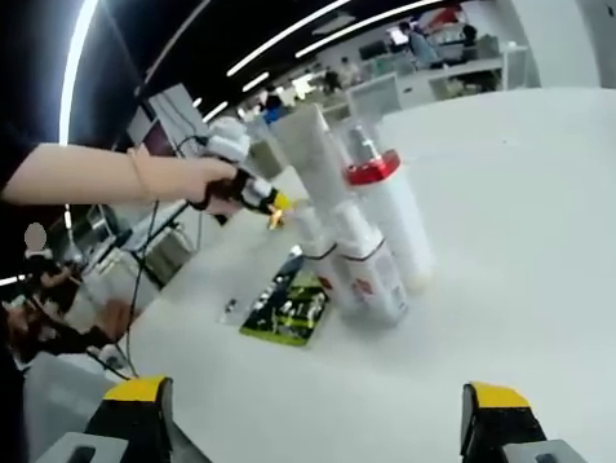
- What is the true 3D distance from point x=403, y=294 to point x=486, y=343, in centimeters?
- About 8.3 centimeters
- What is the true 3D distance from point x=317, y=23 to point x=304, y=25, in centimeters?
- About 23.6 centimeters
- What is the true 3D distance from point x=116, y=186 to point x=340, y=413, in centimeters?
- About 33.8 centimeters
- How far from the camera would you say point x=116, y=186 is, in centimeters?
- About 27.1 centimeters
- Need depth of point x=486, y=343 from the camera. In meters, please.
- About 0.161 meters
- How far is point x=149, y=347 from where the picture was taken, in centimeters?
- About 39.7 centimeters
